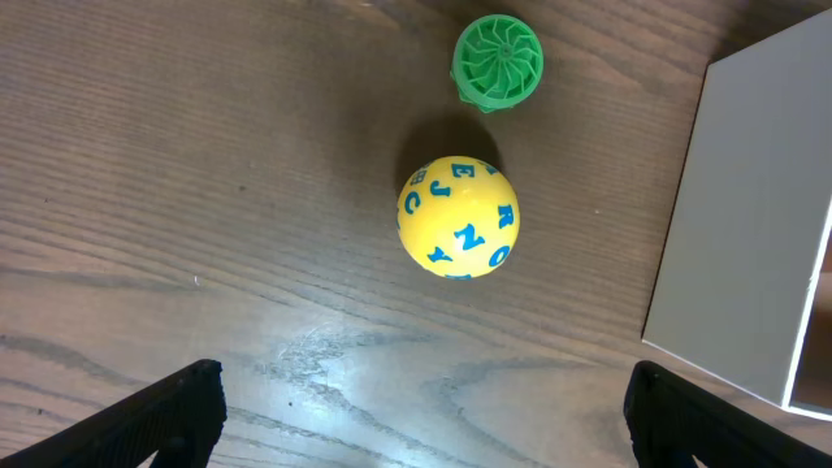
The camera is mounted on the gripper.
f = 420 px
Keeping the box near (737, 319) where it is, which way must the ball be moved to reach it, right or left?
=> Right.
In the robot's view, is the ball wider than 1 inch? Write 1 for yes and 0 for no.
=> 1
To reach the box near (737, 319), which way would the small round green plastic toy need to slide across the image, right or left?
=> Right.
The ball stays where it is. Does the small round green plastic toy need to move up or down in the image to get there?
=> Down.
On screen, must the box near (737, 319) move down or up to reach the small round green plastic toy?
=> Up.
